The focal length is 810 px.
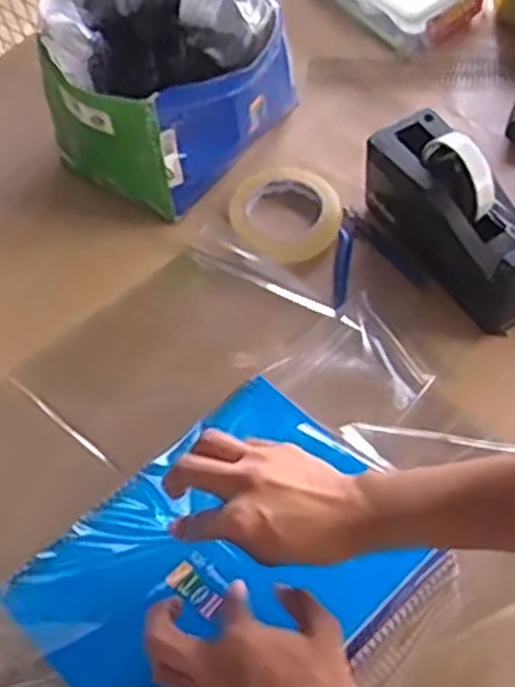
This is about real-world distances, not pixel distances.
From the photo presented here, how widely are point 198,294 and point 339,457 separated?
27.5cm

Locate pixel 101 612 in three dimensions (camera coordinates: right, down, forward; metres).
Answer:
(-0.105, 0.186, 0.568)

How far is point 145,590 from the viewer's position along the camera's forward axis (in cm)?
57.8

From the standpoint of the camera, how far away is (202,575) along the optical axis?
58.1 cm

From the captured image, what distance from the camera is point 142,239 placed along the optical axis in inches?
33.92

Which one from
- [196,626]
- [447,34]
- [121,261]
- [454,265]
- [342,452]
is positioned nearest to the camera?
[196,626]

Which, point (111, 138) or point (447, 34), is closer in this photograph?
point (111, 138)

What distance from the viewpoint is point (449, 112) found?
0.93 metres

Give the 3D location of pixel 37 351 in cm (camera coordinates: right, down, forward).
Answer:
(-20.5, 1.0, 80.8)

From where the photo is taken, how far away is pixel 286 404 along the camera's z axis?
648 mm

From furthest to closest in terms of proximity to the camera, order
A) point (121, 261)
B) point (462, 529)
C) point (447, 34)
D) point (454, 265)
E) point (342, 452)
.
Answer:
point (447, 34) → point (121, 261) → point (454, 265) → point (342, 452) → point (462, 529)

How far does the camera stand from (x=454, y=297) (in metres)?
0.77

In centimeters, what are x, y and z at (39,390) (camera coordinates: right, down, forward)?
(-20.0, 4.6, 79.3)

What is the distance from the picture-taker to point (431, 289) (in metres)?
0.78

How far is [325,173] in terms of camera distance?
2.939 feet

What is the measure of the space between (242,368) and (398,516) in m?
0.35

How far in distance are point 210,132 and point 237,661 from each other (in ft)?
1.67

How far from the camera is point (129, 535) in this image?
1.948 feet

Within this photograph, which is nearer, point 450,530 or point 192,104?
point 450,530

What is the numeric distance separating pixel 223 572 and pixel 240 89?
44.6 centimetres

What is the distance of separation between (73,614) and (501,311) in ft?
1.45

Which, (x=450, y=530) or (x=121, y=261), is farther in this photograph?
(x=121, y=261)

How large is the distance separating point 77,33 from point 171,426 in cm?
39.3
